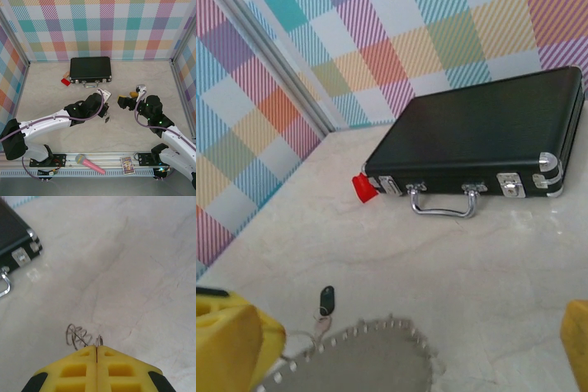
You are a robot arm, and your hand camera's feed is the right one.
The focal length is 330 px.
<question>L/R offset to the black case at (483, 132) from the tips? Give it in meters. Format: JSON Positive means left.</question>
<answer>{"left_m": -0.102}</answer>
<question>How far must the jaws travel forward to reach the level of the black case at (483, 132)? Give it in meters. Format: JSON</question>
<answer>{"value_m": 0.362}</answer>
